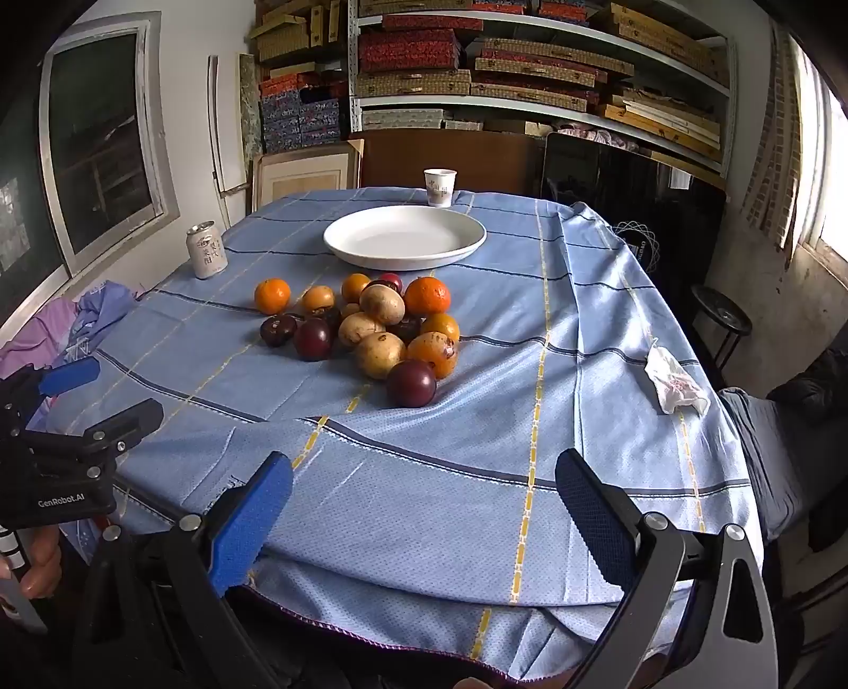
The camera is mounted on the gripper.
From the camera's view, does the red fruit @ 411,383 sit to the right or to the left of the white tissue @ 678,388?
left
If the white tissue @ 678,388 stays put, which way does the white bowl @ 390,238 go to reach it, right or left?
right
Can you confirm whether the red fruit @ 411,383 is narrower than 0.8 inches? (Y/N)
N
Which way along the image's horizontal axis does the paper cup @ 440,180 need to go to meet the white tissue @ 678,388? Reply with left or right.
right
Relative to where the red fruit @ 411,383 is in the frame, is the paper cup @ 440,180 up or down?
up
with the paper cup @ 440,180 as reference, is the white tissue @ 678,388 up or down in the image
down
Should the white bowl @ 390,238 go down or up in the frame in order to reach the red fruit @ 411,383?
down
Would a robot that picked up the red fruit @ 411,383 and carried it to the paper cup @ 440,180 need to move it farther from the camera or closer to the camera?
farther
